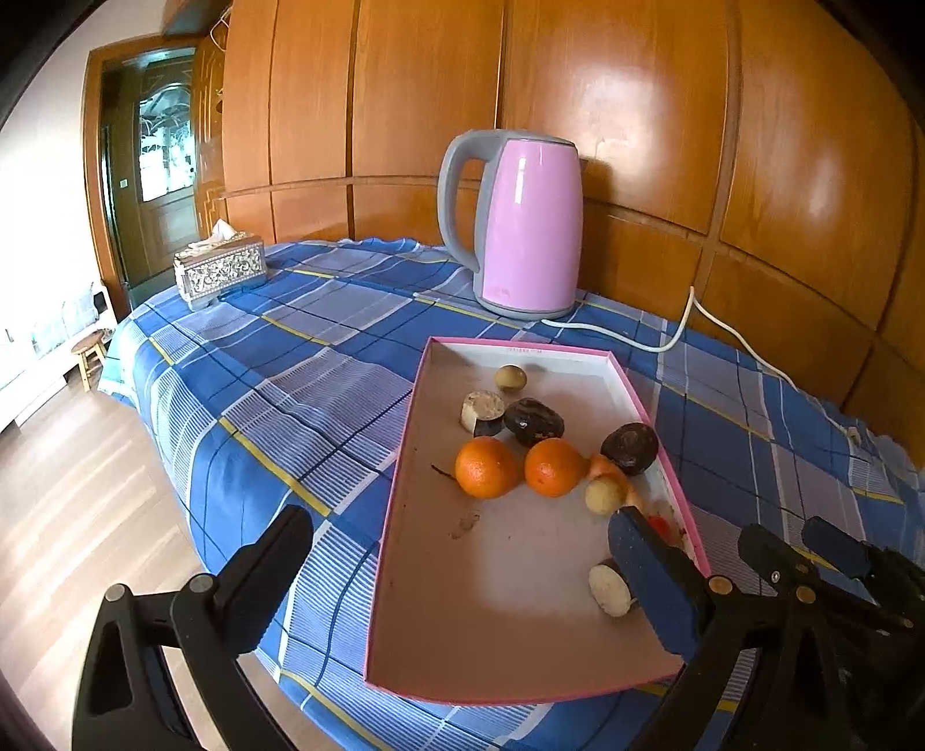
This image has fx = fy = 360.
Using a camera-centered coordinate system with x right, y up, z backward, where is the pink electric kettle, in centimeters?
(8.0, 22.5, -36.6)
